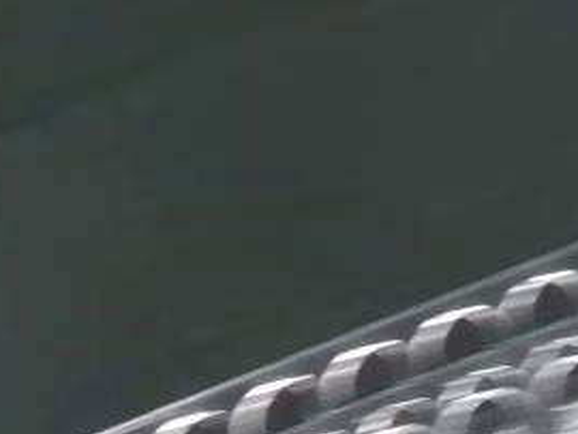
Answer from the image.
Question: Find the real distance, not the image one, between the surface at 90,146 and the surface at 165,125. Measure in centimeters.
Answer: 3.0 cm

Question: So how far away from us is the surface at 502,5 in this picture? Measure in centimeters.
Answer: 48.0 cm

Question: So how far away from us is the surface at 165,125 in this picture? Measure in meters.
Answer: 0.499 m

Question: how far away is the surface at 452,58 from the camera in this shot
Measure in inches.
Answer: 18.6 in

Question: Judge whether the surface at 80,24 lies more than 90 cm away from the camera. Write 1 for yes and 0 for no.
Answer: 0

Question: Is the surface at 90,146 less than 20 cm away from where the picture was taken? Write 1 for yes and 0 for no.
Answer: 0

